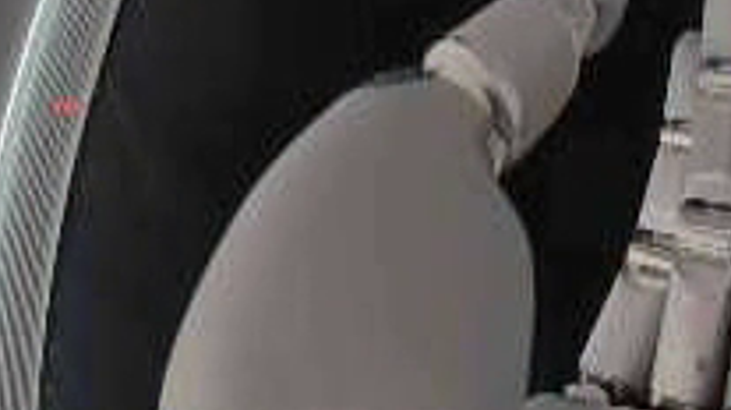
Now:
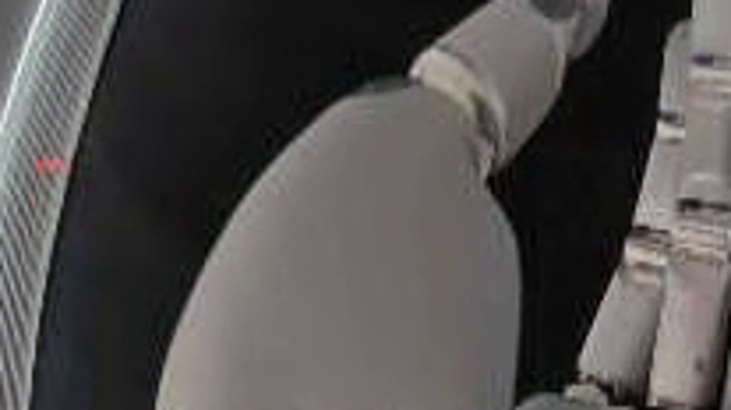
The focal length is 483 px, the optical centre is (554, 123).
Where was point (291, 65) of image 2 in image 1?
[309, 14]
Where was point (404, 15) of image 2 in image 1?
out of view
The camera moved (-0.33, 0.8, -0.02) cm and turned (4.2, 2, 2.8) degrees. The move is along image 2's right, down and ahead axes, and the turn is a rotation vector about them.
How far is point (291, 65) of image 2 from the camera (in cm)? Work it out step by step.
Same point in image 1: (309, 14)
Lens distortion: too large to triangulate
Depth ≈ 90.0 cm
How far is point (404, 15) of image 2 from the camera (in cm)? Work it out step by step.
Same point in image 1: out of view, so can't triangulate
Depth ≈ 86.0 cm
